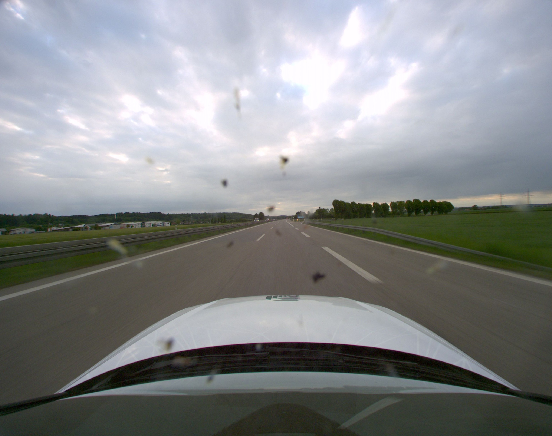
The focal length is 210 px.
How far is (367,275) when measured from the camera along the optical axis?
5.35 m

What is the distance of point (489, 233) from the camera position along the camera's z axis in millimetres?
17310

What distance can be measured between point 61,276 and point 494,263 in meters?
12.6

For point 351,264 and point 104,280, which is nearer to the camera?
point 104,280

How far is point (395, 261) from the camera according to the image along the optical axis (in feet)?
22.9

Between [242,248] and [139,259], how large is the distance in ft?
14.5

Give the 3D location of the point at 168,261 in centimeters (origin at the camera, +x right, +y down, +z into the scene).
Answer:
(-414, 165, 772)

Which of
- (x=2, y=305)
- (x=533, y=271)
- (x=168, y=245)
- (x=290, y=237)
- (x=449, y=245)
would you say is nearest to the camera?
(x=2, y=305)

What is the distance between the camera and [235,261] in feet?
24.2

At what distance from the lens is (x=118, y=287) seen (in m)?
4.77

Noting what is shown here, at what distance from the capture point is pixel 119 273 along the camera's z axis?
602 cm

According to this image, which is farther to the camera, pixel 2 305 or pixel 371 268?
pixel 371 268

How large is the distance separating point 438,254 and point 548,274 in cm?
311

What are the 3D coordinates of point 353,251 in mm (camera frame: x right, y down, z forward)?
(3294, 1533, 9284)

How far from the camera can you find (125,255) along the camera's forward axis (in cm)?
910

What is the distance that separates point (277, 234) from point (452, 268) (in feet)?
50.5

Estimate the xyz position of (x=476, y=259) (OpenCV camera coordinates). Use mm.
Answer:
(6397, 1365, 6707)

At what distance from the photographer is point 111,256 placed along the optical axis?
8.61m

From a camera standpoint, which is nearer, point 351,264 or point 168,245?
point 351,264

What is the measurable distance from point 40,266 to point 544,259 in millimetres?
14662

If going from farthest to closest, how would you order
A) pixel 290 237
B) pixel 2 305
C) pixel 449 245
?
pixel 290 237 → pixel 449 245 → pixel 2 305

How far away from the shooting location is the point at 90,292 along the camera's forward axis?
14.7 ft

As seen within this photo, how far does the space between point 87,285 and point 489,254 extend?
457 inches
